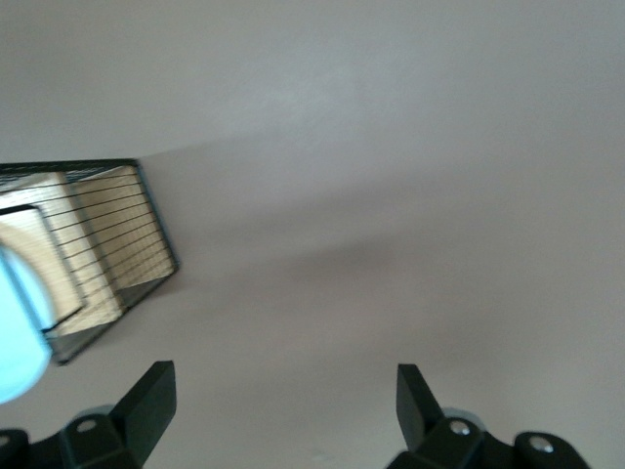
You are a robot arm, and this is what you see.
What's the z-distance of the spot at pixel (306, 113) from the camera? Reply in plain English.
In camera coordinates, the spot at pixel (306, 113) has a depth of 18.6 inches.
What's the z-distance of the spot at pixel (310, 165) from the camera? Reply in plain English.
In camera coordinates, the spot at pixel (310, 165) has a depth of 19.2 inches.
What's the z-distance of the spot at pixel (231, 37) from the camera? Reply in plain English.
In camera coordinates, the spot at pixel (231, 37) has a depth of 17.8 inches.
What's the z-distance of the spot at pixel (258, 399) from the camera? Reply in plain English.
In camera coordinates, the spot at pixel (258, 399) has a depth of 22.4 inches.
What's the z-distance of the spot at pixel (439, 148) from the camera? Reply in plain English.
In camera coordinates, the spot at pixel (439, 148) has a depth of 18.8 inches.
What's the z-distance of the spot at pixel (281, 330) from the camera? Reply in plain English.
In camera coordinates, the spot at pixel (281, 330) has a depth of 21.3 inches.
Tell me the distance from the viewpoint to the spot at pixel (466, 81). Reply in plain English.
Along the camera's viewing axis, the spot at pixel (466, 81) is 18.0 inches out.
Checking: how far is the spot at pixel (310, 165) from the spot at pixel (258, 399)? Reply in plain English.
As the crow flies, the spot at pixel (310, 165) to the spot at pixel (258, 399) is 14.0 inches.
